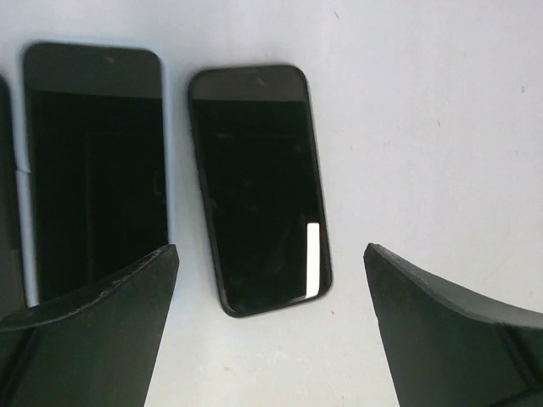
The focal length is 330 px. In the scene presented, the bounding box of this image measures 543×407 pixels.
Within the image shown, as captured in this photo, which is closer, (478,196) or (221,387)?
(221,387)

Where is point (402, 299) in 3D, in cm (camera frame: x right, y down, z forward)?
(4.1, 3.0, 10.5)

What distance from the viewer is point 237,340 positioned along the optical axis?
215 mm

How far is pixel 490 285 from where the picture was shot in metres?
0.27

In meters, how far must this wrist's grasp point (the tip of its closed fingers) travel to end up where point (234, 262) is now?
0.06

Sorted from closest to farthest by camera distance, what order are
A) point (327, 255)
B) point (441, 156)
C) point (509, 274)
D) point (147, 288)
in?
1. point (147, 288)
2. point (327, 255)
3. point (441, 156)
4. point (509, 274)

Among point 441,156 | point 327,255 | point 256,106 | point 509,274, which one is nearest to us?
point 256,106

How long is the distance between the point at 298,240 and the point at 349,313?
0.07 meters

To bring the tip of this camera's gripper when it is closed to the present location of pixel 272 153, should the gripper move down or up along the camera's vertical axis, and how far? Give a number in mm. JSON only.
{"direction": "up", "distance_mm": 50}

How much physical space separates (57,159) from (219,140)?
3.37 inches

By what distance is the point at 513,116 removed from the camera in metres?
0.27

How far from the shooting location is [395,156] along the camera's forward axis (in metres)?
0.24

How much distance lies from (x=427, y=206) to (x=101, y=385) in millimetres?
235

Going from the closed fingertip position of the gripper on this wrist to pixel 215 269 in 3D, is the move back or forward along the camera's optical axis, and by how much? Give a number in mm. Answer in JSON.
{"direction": "forward", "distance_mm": 53}

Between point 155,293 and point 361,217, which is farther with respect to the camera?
point 361,217

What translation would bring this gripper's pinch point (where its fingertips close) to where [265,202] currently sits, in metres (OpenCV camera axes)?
(-0.003, -0.020, 0.059)

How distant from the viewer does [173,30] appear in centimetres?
19.1

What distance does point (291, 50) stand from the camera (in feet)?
0.69

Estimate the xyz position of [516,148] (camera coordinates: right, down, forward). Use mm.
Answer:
(200, -47, 271)

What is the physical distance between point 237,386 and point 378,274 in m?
0.14

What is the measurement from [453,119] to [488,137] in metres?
0.04

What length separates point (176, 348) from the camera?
20.4 cm

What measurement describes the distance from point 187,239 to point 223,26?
131 mm

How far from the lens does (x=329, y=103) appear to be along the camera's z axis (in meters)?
0.22

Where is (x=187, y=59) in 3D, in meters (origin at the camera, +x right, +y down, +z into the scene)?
(-0.051, -0.086, 0.194)

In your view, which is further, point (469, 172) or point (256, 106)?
point (469, 172)

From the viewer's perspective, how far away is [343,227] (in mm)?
231
